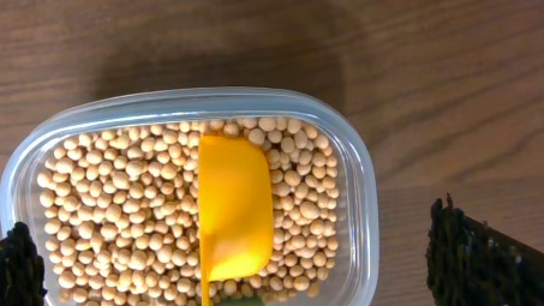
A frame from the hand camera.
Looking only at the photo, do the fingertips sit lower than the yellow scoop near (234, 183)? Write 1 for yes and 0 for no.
1
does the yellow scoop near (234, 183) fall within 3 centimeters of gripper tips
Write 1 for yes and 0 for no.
0
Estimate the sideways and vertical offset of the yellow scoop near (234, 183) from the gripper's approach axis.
right: 0.5 centimeters, then down: 2.4 centimeters
